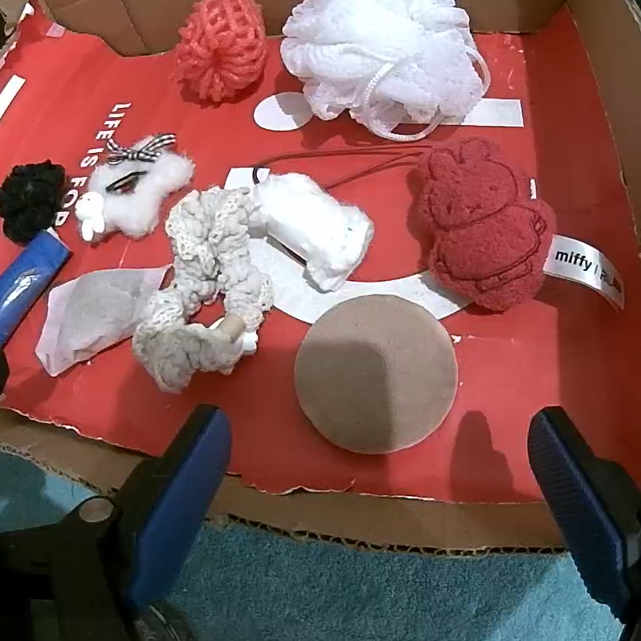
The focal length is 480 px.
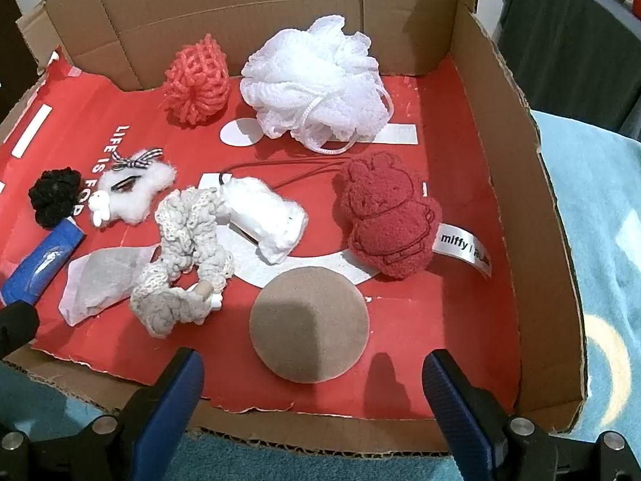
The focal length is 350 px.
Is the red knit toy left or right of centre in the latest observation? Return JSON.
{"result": "left"}
